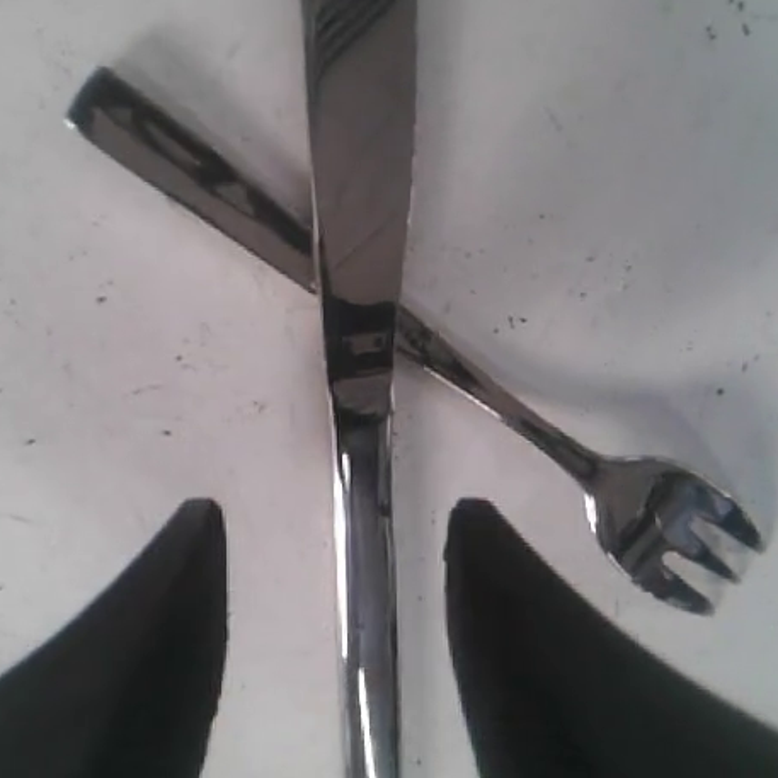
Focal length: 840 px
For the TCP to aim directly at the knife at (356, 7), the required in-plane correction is 3 millimeters right and 74 millimeters up.
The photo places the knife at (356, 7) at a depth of 123 millimeters.
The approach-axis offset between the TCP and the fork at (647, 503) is 37 millimeters.
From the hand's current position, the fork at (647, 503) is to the right.
